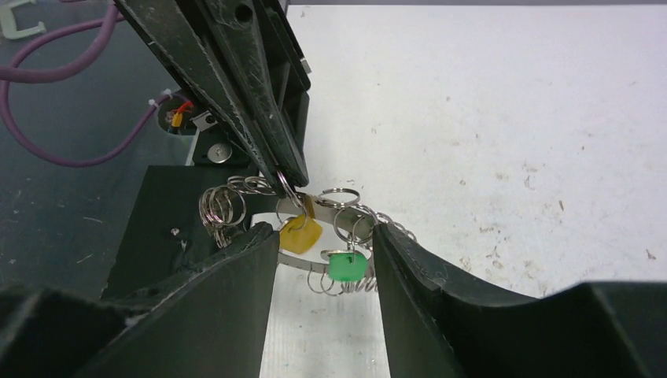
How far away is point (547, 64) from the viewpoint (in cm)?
50.5

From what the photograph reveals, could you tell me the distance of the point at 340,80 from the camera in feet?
1.616

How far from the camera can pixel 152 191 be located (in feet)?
1.297

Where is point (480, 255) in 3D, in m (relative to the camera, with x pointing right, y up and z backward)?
(0.154, -0.069, -0.352)

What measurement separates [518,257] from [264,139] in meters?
0.311

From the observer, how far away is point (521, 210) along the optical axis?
0.378m

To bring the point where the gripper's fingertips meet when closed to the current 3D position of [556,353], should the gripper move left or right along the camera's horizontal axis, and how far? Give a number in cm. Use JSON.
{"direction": "right", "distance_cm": 2.8}

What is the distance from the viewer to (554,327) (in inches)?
1.47

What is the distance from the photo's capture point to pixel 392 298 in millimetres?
110

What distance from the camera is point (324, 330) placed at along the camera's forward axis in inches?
12.45

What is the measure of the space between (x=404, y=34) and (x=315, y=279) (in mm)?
418

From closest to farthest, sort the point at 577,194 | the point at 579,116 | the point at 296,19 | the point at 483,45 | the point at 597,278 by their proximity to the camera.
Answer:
the point at 597,278, the point at 577,194, the point at 579,116, the point at 483,45, the point at 296,19

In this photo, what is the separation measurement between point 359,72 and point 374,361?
1.247ft

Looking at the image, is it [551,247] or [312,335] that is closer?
[312,335]

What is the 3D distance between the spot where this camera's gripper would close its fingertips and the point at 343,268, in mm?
29

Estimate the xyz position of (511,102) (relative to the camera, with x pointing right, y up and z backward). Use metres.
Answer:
(0.247, 0.117, -0.464)

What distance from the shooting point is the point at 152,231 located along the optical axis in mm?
368

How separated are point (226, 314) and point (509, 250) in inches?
13.70

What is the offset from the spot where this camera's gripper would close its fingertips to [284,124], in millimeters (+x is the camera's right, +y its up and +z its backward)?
(-18, 48, -8)

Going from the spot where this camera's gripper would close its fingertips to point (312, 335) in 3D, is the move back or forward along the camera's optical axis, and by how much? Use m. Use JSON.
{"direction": "forward", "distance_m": 0.165}

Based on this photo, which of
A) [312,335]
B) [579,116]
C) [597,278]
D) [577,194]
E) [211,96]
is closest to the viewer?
[211,96]

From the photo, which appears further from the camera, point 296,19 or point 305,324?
point 296,19

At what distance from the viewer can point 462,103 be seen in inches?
18.28

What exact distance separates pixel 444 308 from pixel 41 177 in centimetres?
51.2

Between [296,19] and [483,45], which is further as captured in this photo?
[296,19]

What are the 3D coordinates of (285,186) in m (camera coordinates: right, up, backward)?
(-0.021, 0.001, -0.157)

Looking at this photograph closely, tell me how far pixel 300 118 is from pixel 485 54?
1.456ft
